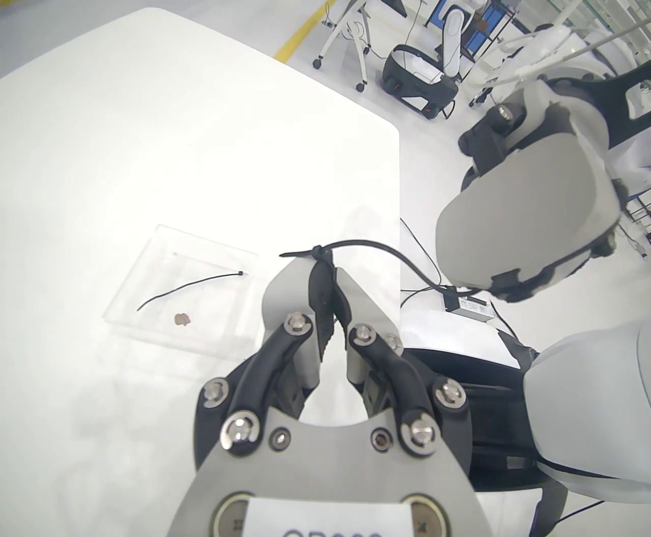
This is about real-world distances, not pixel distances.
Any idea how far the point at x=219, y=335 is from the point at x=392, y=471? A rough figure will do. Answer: approximately 8 inches
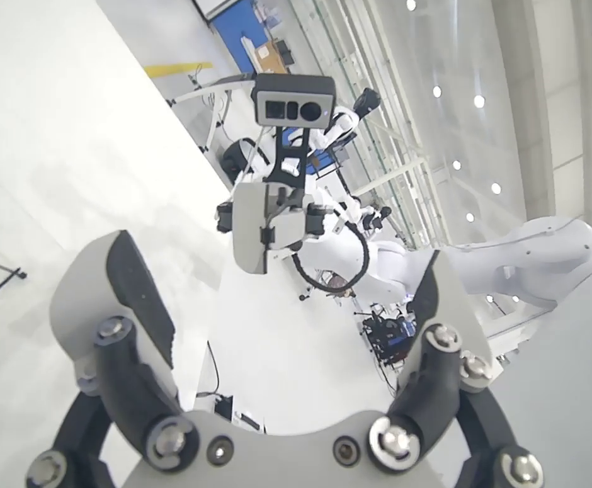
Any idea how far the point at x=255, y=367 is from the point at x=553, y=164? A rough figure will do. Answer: approximately 201 inches
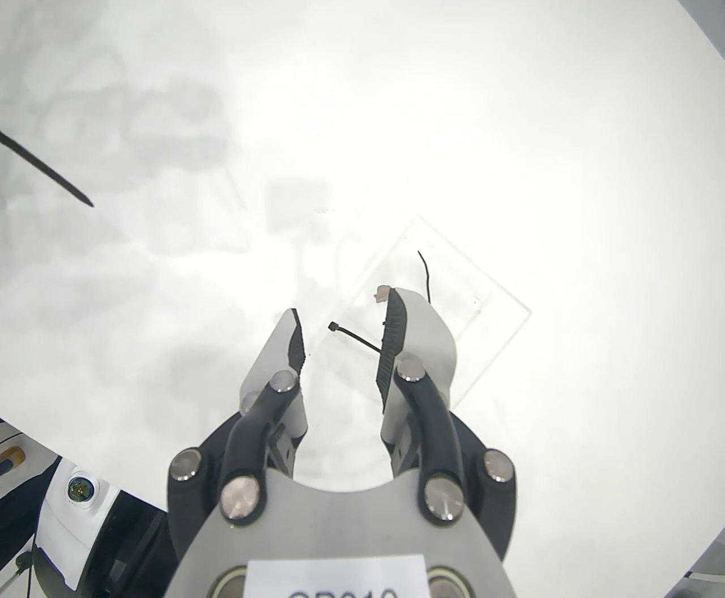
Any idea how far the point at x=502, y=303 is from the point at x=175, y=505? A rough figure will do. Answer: approximately 9 inches
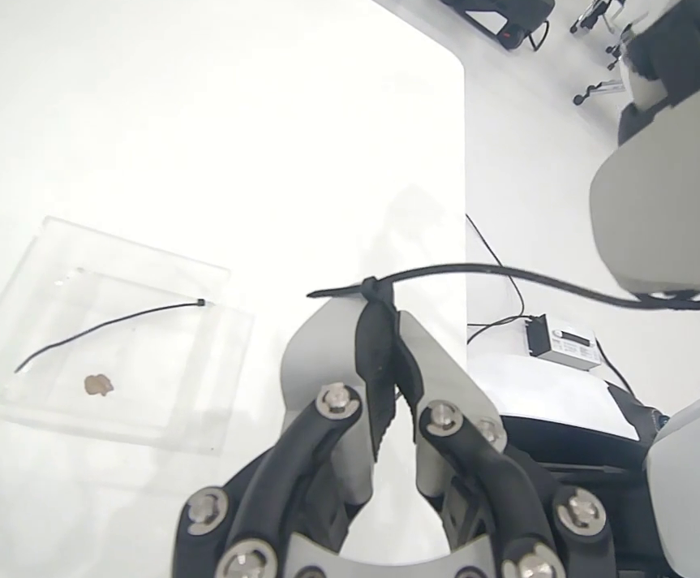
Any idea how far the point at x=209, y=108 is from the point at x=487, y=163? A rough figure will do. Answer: approximately 59 inches
